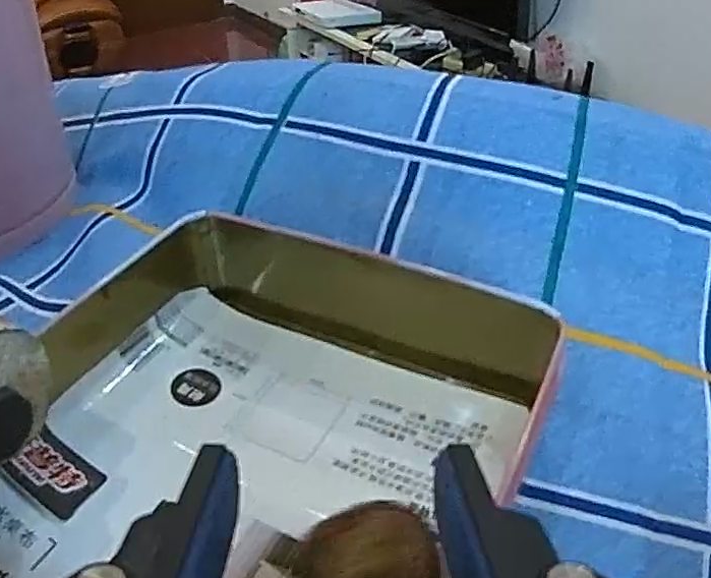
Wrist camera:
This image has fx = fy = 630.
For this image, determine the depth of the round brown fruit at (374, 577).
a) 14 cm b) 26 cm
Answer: a
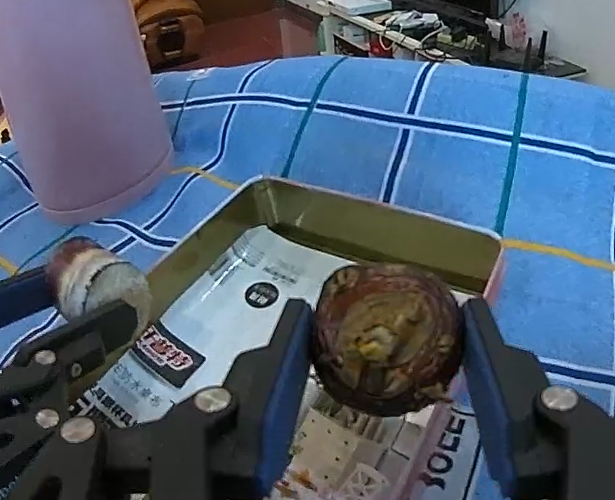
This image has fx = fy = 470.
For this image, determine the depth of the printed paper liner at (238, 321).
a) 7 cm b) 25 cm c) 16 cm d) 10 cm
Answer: b
